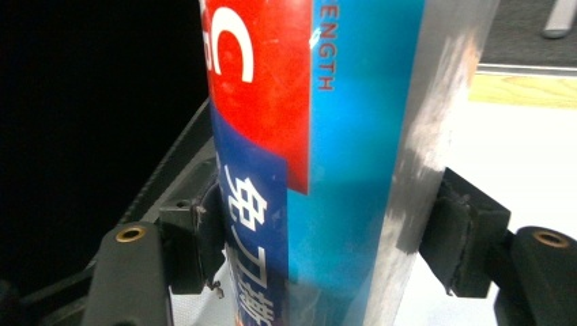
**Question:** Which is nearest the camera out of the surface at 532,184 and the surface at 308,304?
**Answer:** the surface at 308,304

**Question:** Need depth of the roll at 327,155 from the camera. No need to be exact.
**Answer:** 0.05 m

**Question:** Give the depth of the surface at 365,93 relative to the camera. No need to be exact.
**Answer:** 0.05 m

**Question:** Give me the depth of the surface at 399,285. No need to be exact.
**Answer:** 0.08 m

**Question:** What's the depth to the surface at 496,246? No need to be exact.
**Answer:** 0.07 m

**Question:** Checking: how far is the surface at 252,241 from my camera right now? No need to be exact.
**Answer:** 0.07 m

